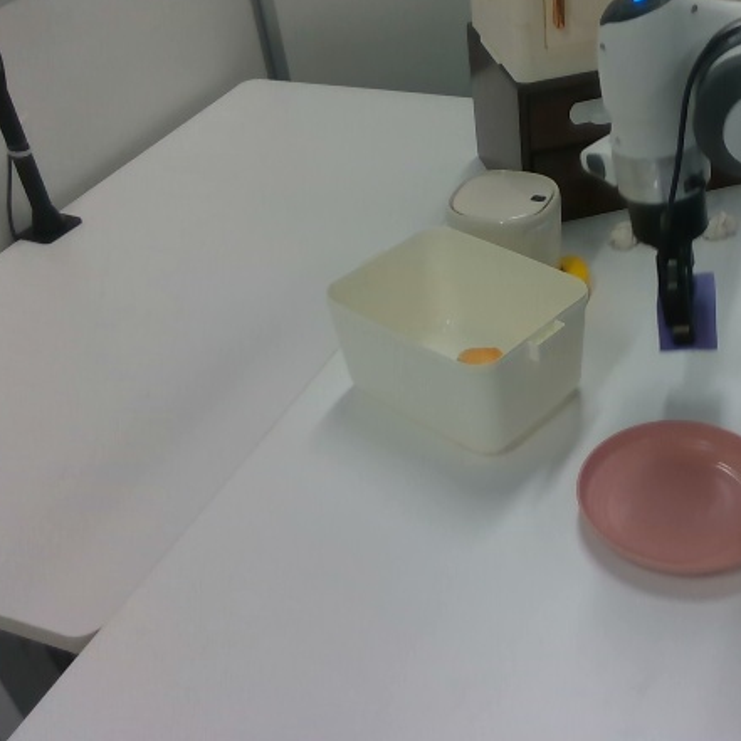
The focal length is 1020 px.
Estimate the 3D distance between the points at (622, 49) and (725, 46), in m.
0.08
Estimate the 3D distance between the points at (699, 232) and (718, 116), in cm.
19.0
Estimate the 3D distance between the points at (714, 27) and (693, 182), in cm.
13.6
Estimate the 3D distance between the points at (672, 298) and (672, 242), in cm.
5.2
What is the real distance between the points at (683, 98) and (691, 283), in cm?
19.8
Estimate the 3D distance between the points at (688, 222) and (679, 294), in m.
0.07
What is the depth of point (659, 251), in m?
0.97
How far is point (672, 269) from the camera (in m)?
0.97
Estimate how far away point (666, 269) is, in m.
0.98
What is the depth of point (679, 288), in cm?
95.6
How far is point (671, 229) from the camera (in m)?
0.95
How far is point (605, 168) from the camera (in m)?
0.96
